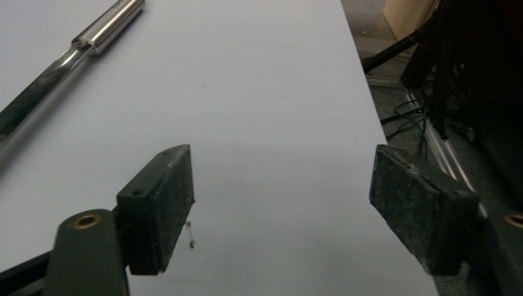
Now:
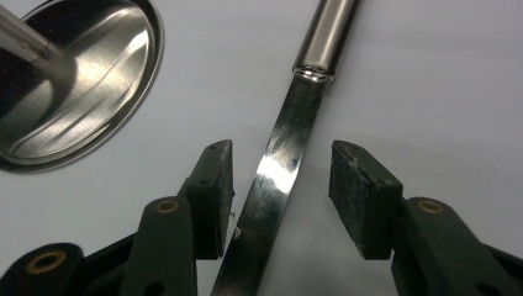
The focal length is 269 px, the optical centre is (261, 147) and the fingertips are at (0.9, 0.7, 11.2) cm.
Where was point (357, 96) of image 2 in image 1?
[121, 64]
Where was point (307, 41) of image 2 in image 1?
[91, 24]
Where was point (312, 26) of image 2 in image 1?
[101, 15]
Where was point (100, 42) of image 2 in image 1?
out of view
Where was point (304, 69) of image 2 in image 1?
[79, 43]
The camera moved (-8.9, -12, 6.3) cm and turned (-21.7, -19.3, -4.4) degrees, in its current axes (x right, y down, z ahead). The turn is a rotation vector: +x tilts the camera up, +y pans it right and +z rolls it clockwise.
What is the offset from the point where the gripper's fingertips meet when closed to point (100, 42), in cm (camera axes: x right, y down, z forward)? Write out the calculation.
Same point in image 1: out of view, so can't triangulate
Estimated depth ≈ 18.8 cm
Right of the camera = (x - centre x) × depth / focal length = (100 - 261) × 18.8 / 269 = -11.3 cm
Down from the camera = (y - centre y) × depth / focal length = (42 - 147) × 18.8 / 269 = -7.3 cm
From the fingertips = (right, down, depth) - fingertips = (-11.3, -7.3, 18.8) - (0.9, 0.7, 11.2) = (-12.2, -8.0, 7.6) cm
Would the fingertips close on that exact spot? no
